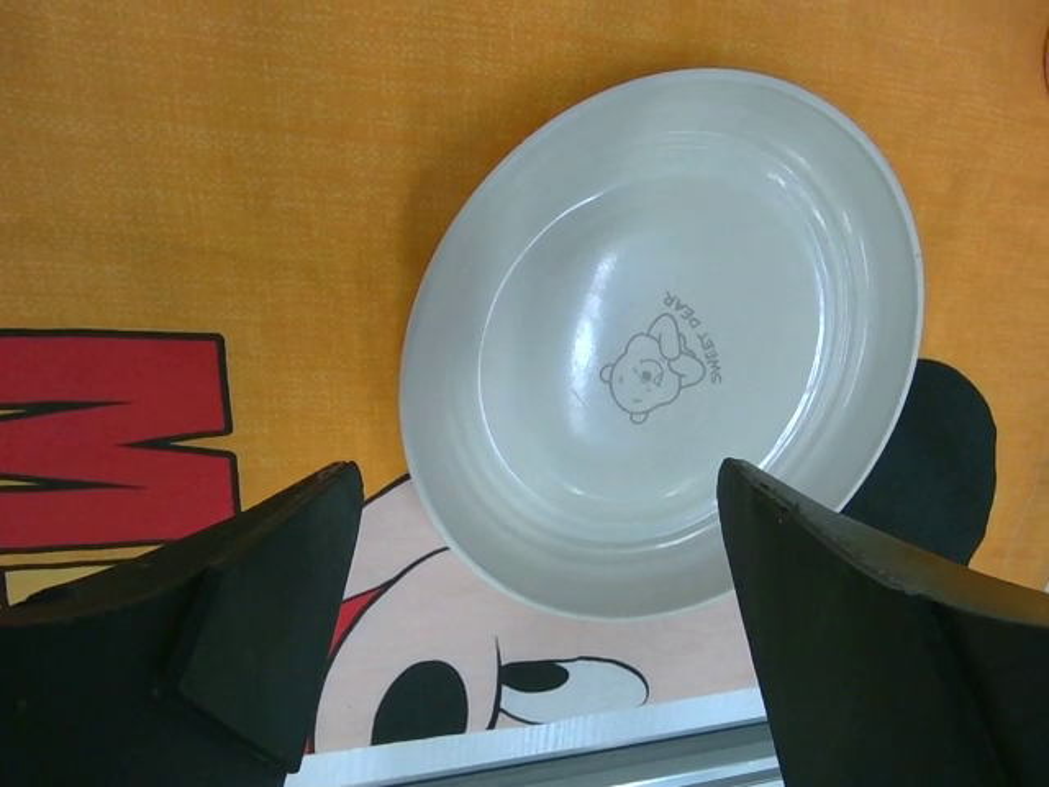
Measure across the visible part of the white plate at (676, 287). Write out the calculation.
Actual size ≈ 19.2 cm
Edges: (429, 511), (889, 171)
Apparent size = √((889 − 429)² + (511 − 171)²) = 572 px
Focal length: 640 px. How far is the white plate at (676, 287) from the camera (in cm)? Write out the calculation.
Distance from the camera = focal length × actual size / apparent size = 640 × 19.2 / 572 = 21.5 cm
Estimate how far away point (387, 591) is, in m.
0.25
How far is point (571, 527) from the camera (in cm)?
25.2
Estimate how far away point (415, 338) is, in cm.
19.1
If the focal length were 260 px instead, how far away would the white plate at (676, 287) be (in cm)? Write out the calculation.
Distance from the camera = focal length × actual size / apparent size = 260 × 19.2 / 572 = 8.7 cm
